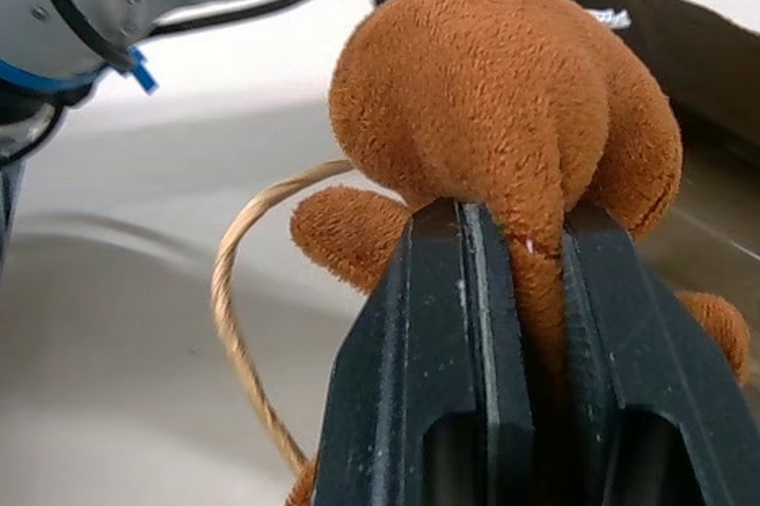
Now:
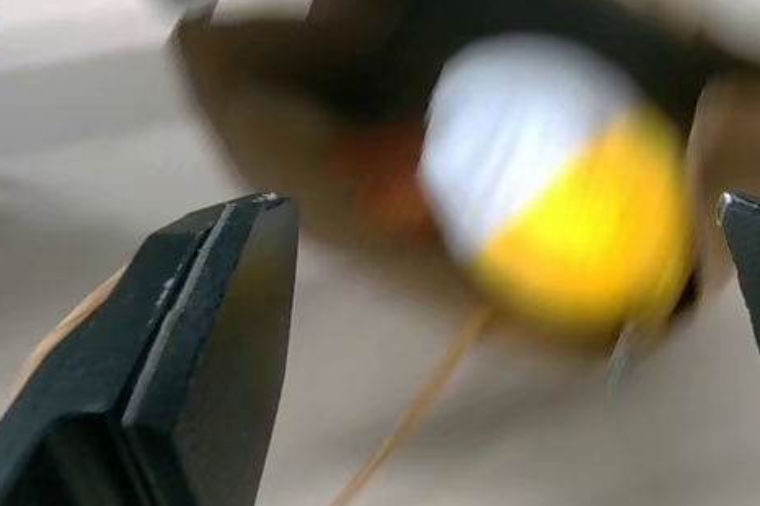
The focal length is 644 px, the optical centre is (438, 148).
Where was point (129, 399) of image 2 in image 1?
on the gripper
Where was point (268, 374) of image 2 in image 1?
on the gripper
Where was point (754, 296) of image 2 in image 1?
on the gripper
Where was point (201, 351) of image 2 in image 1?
on the gripper
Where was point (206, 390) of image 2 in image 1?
on the gripper
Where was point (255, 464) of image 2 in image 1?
on the gripper
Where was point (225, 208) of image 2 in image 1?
on the gripper
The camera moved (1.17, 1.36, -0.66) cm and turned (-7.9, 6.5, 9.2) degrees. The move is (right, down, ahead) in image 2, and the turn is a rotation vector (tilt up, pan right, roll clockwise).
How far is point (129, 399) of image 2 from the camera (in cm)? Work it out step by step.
Same point in image 1: it moves with the camera, so can't triangulate
Depth by eye ≈ 5.5 cm
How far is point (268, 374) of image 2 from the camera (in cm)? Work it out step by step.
Same point in image 1: it moves with the camera, so can't triangulate
Depth by eye ≈ 7.9 cm
